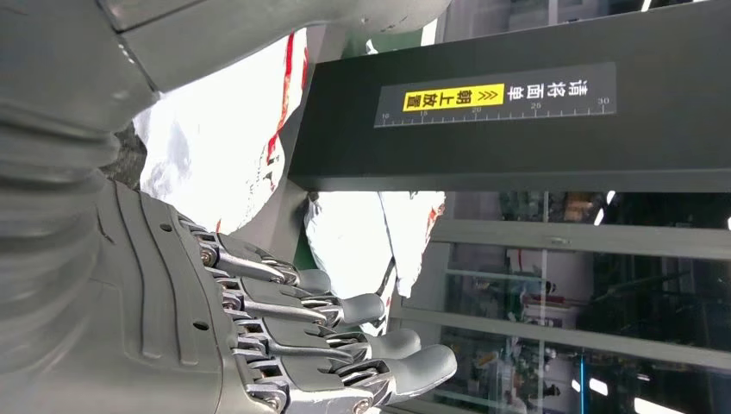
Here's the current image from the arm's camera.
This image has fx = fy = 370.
**At what distance from the camera does point (286, 141) appear? Measure in millimetres.**
366 mm

**I'd like the distance from the camera to point (158, 186). Measure in millimetres.**
242 mm

**I want to know how far point (160, 187) is from the camera. Measure in millimetres.**
243 mm

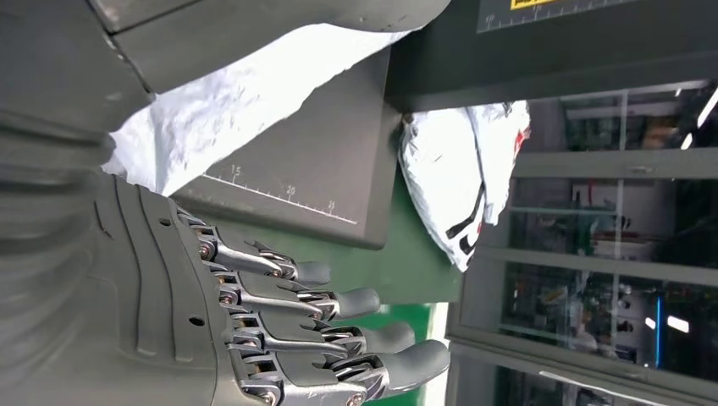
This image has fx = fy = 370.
**At what distance from the camera does point (238, 155) appear? Measure in millimetres.**
221 mm

